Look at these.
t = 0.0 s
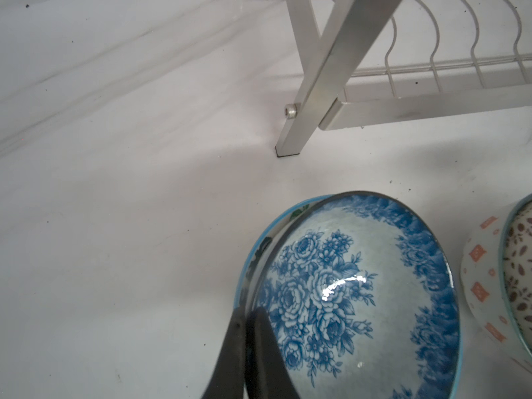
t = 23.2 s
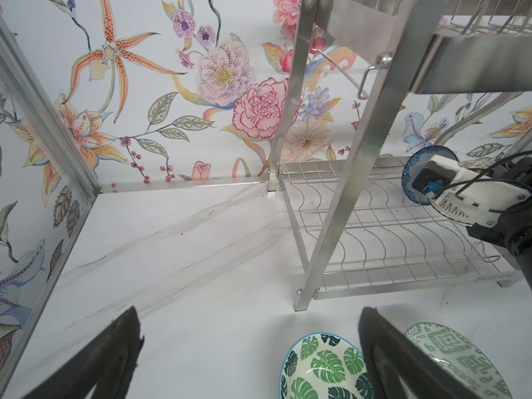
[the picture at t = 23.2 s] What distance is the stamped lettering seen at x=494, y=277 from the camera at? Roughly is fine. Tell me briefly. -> Maybe 393 mm.
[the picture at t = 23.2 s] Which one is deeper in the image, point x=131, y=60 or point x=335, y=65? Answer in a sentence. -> My answer is point x=335, y=65.
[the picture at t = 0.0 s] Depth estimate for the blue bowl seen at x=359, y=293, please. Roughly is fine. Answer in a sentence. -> The depth is 157 mm.
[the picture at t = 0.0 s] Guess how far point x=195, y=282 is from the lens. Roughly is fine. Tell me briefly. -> About 162 mm from the camera.
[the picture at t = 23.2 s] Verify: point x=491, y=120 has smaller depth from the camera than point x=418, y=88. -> No
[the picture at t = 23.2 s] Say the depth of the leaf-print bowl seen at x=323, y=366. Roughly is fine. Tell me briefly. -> 320 mm from the camera.
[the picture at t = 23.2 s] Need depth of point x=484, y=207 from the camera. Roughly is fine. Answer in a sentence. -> Point x=484, y=207 sits about 282 mm away.
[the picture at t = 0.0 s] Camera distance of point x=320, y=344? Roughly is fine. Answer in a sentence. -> I'd estimate 148 mm.
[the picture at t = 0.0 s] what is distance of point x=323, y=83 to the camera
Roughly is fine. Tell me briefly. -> Looks like 111 mm.
